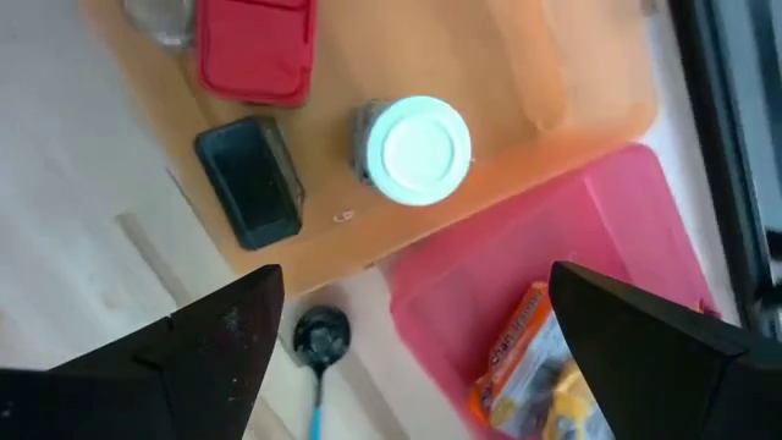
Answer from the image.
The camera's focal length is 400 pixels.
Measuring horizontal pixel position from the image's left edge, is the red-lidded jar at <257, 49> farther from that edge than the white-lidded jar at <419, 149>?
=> No
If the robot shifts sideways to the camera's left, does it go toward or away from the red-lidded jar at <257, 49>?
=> Toward
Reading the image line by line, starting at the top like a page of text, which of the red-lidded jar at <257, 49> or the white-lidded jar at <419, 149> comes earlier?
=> The red-lidded jar
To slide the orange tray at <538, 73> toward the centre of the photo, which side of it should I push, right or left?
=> Right
